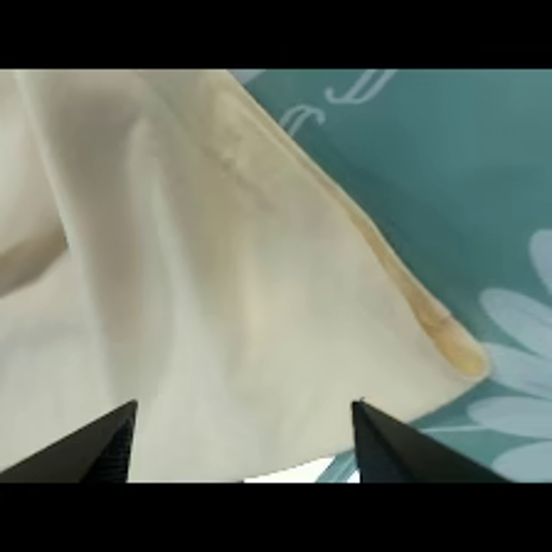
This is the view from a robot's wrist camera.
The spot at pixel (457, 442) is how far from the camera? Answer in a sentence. Its depth is about 21.1 cm.
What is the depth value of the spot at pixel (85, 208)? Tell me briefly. Estimated at 27.2 cm.
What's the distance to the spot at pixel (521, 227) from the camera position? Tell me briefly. Approximately 16.6 cm.
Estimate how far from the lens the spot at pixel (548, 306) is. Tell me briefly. About 17.1 cm from the camera.
